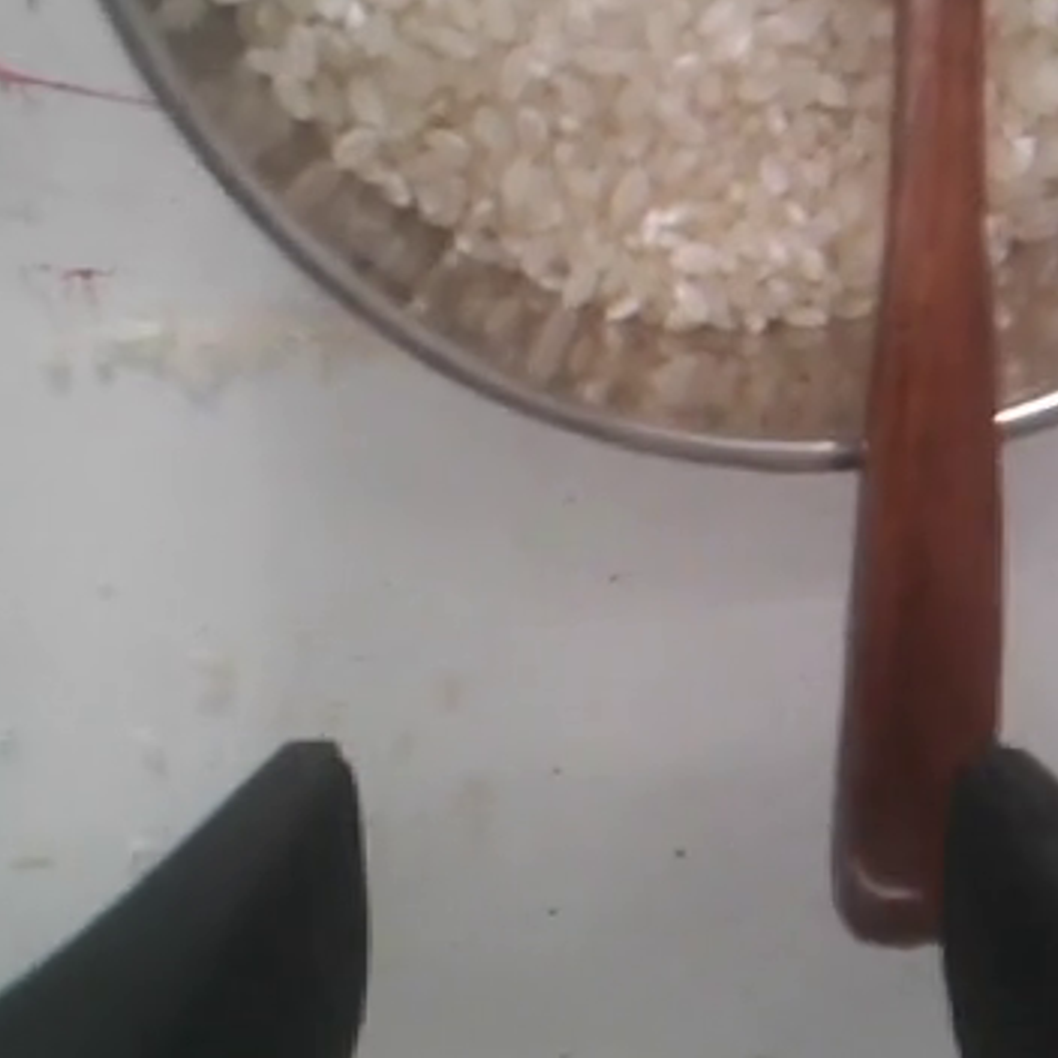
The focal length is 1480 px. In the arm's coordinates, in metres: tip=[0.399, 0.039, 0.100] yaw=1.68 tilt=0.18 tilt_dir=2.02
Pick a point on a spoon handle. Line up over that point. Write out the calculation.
Spoon handle: at (927, 473)
Spot straight below the gripper: (522, 532)
Error right in the picture ≈ 0.030 m
Error up in the picture ≈ 0.030 m
Picture right, in the arm's axes = (cos(yaw), sin(yaw)) = (cos(1.68), sin(1.68)) = (-0.109, 0.994)
Picture up, in the arm's axes = (-sin(yaw), cos(yaw)) = (-0.994, -0.109)
Move = error right × picture right + error up × picture up = 0.030 × (-0.109, 0.994) + 0.030 × (-0.994, -0.109) = (-0.033, 0.027) m
New position = tip + move = (0.399, 0.039) + (-0.033, 0.027) = (0.366, 0.066) m
Distance to move = √((-0.033)² + 0.027²) = 0.043 m
Lined up to begin with (within 0.02 m)? 0.043 ≥ 0.02, so no
